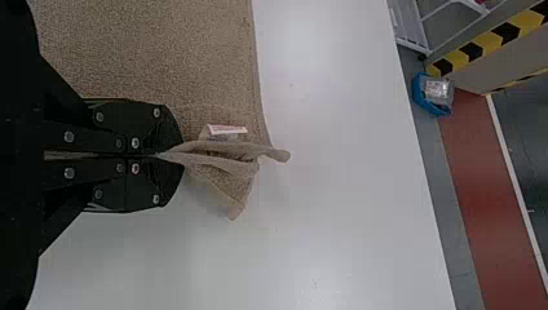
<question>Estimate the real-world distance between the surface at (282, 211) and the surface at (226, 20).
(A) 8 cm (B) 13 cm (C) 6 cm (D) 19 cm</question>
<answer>D</answer>
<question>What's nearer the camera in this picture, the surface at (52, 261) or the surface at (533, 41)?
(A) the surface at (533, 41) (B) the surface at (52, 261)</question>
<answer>B</answer>
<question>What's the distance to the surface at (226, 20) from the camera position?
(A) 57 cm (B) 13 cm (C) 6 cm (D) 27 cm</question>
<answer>D</answer>
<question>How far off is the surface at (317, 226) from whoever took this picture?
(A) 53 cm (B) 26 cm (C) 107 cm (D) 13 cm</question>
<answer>B</answer>
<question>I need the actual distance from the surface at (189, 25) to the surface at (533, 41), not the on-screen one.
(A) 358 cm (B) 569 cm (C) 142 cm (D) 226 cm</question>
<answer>D</answer>
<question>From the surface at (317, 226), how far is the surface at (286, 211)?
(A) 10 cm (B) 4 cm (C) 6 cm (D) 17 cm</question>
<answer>B</answer>
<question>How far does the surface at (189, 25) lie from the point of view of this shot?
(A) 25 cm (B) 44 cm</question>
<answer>A</answer>
